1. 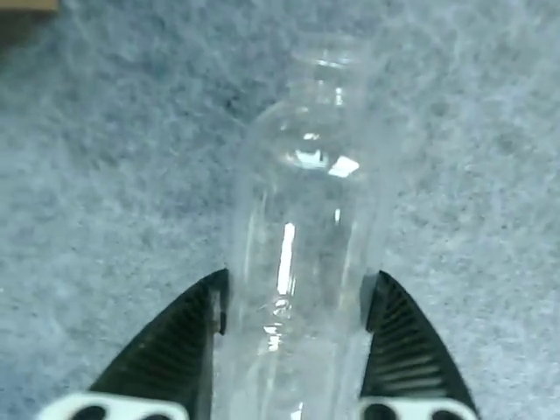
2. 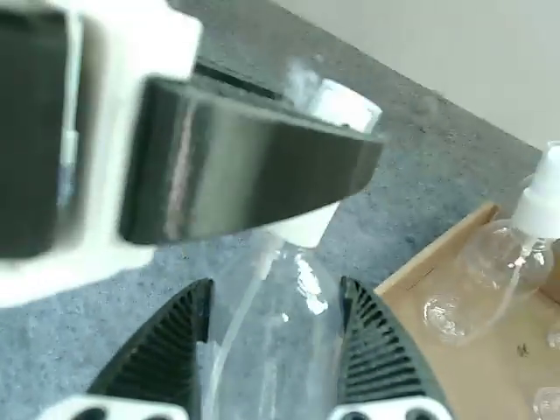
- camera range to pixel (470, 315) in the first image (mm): 141
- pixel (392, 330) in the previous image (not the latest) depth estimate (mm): 97
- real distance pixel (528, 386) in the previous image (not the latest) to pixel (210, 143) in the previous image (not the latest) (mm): 150
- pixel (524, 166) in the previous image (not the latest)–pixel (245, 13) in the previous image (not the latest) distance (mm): 90
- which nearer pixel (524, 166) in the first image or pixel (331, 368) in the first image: pixel (524, 166) in the first image
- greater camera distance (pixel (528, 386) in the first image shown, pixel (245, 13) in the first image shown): pixel (528, 386) in the first image shown
